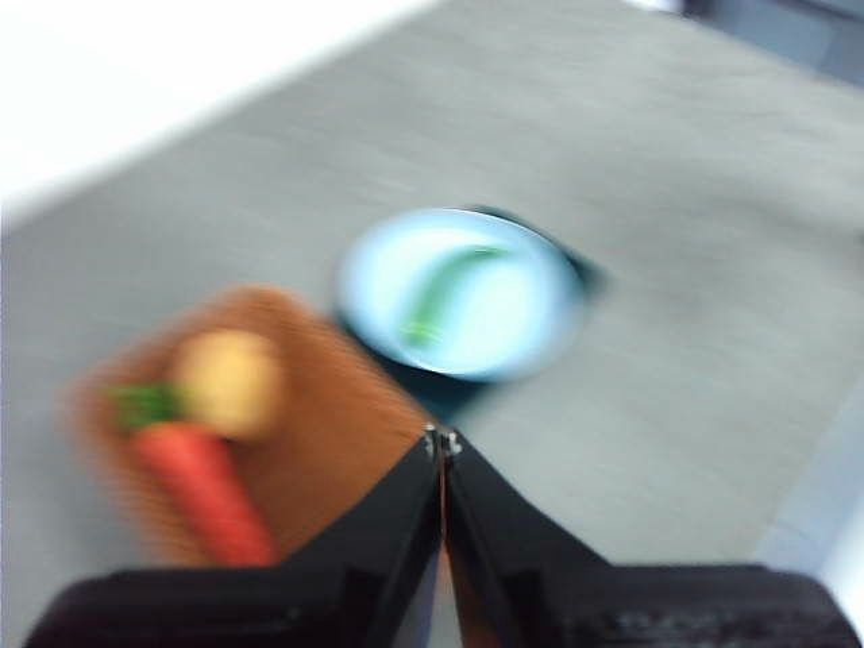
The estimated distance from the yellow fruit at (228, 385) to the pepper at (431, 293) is 0.22 m.
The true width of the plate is 0.24 m.
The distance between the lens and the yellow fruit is 0.47 m.
